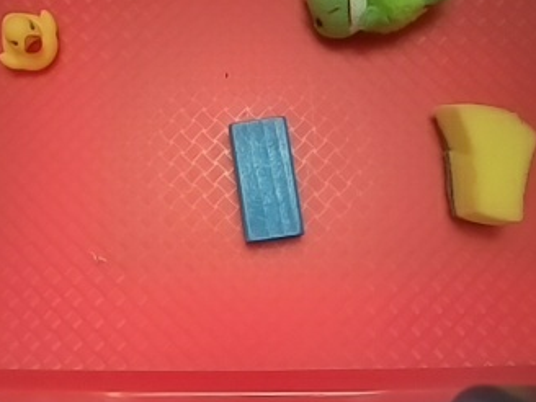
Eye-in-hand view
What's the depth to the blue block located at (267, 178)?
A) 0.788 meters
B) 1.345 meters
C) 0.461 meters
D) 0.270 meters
D)
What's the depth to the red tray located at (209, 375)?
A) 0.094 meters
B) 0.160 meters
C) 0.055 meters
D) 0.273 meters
D)
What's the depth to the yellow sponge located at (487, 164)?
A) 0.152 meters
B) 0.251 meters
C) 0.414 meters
B)
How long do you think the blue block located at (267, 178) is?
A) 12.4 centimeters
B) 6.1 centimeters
B)
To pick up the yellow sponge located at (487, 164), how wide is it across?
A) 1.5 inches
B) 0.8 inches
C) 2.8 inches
A)
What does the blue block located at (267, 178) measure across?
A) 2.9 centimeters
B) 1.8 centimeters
A)
